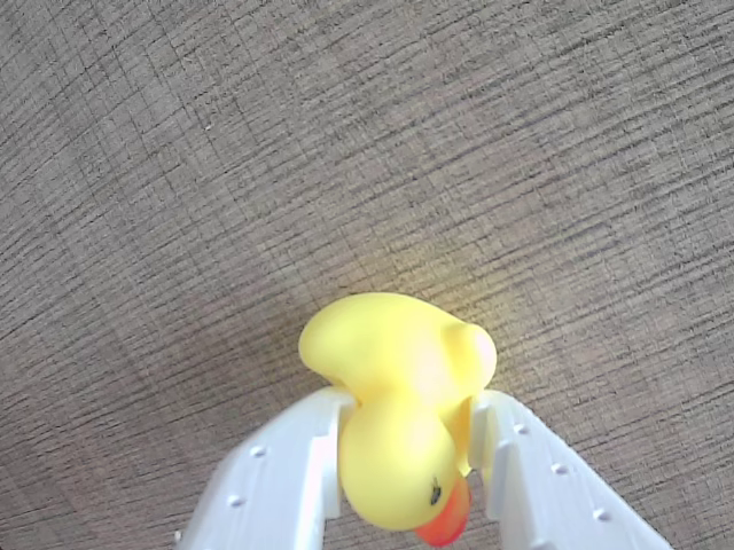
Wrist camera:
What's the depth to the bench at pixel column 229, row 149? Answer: 10.3 cm
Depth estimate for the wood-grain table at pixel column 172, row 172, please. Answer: 10.7 cm
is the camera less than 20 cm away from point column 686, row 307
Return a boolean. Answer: true
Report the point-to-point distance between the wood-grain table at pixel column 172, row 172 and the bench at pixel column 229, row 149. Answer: 1.3 cm
